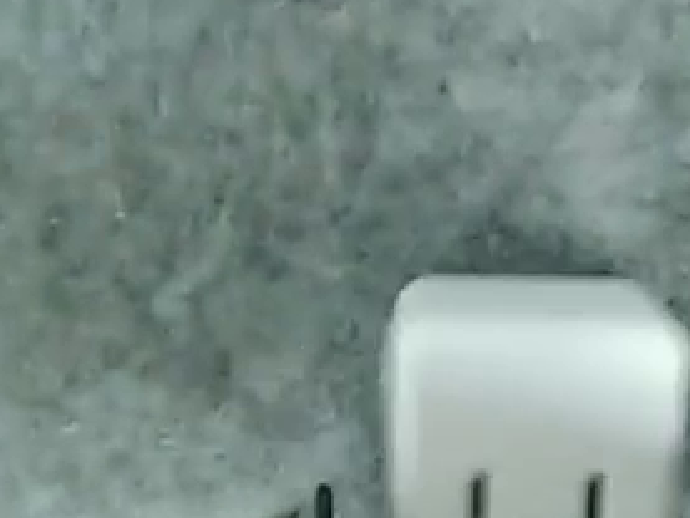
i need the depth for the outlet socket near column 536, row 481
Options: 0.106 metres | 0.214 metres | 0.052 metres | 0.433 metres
0.106 metres
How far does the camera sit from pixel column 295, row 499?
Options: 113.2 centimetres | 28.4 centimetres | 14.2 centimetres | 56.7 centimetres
14.2 centimetres
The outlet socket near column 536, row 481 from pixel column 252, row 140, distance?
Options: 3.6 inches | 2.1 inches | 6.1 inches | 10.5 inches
2.1 inches
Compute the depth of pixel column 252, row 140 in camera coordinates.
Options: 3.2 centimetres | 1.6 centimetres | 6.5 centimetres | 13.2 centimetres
13.2 centimetres
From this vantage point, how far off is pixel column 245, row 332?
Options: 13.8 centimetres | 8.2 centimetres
13.8 centimetres
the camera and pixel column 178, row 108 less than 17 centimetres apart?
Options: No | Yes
Yes
